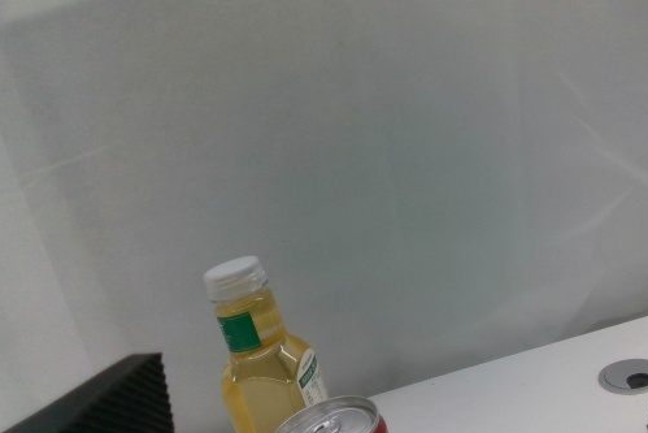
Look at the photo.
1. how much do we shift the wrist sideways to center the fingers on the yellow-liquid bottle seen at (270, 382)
Left 9.0 cm.
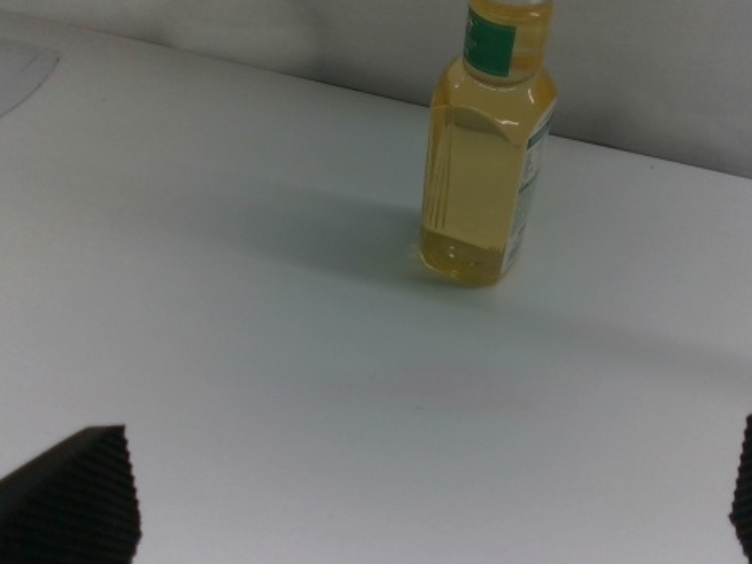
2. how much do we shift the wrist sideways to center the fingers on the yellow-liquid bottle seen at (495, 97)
Right 3.3 cm.
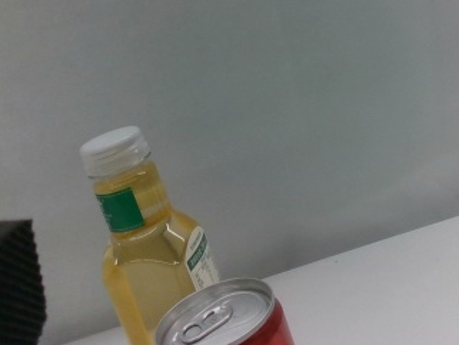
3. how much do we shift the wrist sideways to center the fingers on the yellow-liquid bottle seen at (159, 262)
Left 8.6 cm.
